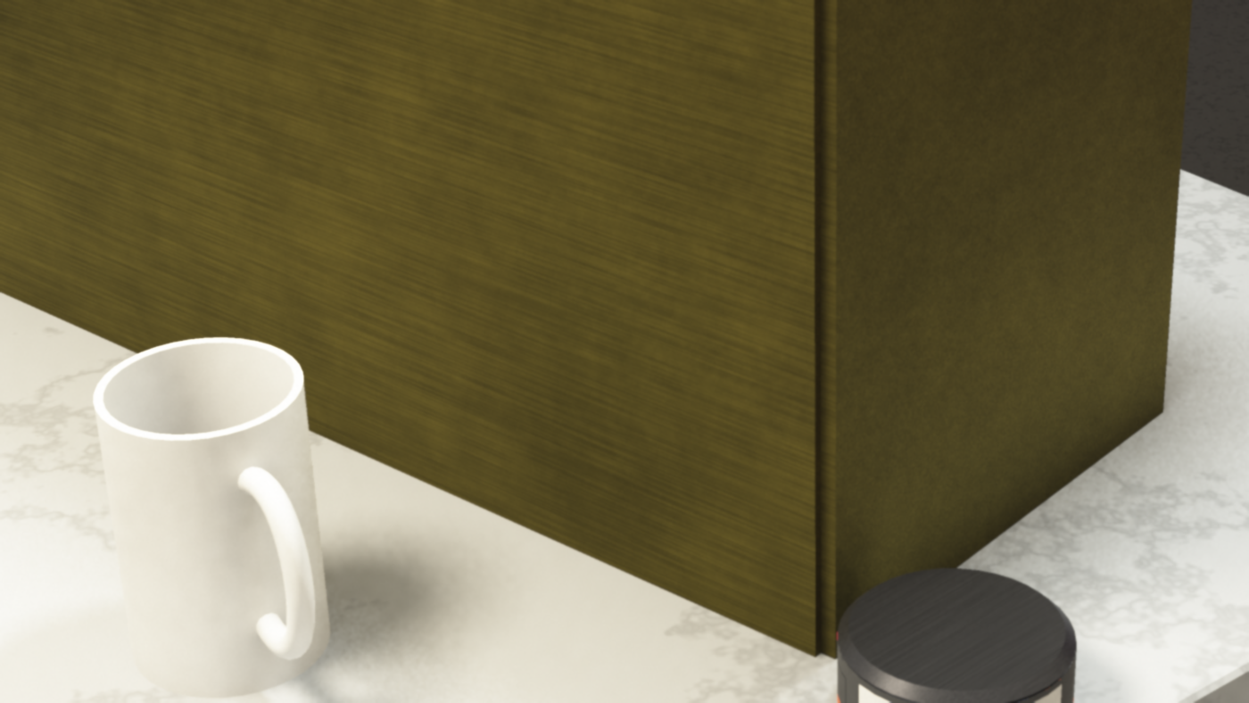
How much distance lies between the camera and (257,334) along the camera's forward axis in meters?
1.146

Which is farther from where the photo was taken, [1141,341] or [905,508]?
[1141,341]

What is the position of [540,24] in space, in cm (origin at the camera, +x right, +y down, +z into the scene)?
(-3.1, -11.9, 95.1)

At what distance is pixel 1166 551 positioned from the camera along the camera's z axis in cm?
103.9

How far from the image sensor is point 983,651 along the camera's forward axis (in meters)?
0.923

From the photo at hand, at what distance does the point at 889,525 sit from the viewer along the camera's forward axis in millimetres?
984

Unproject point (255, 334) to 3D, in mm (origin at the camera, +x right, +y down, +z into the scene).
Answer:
(-161, -7, 1147)

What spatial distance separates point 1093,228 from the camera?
1038 mm

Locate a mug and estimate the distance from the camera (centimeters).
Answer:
(214, 516), 93.8 centimeters

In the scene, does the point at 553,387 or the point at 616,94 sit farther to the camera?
the point at 553,387

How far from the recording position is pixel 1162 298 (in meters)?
1.103

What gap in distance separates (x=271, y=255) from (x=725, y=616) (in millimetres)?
260

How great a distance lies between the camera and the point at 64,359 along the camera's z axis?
1215 mm

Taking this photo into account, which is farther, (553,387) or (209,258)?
(209,258)

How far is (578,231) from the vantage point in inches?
38.60

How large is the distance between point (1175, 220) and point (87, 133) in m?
0.479

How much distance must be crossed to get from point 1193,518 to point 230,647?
0.388 meters

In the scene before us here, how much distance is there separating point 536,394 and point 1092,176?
23.4cm
